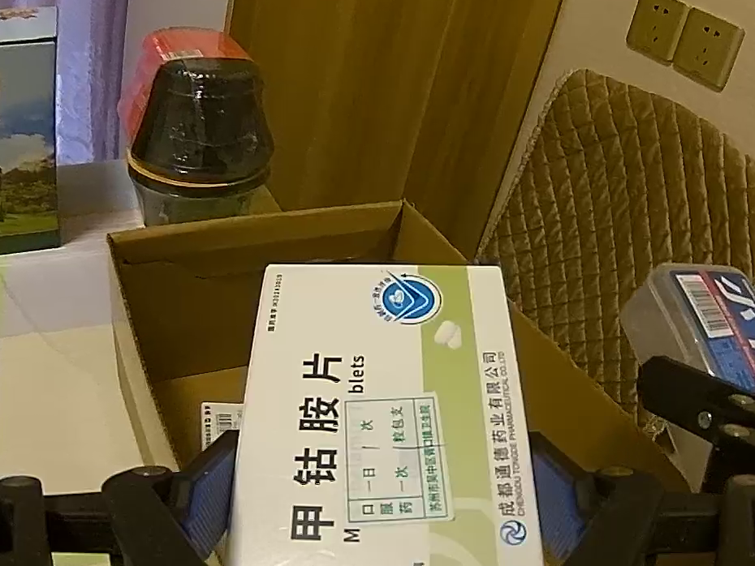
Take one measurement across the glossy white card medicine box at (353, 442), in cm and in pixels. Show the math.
Real span ≈ 6.6 cm
Edges: (240, 441), (528, 446)
Apparent span = √((528 − 240)² + (446 − 441)²) = 288 px
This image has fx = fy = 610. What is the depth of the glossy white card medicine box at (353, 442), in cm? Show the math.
Distance from the camera = focal length × real span ÷ apparent span = 610 × 6.6 ÷ 288 = 14.0 cm
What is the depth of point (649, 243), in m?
0.697
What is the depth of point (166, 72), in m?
0.442
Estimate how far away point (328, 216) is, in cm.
39.3
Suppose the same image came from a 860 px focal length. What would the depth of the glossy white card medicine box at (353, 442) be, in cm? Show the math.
Distance from the camera = focal length × real span ÷ apparent span = 860 × 6.6 ÷ 288 = 19.7 cm
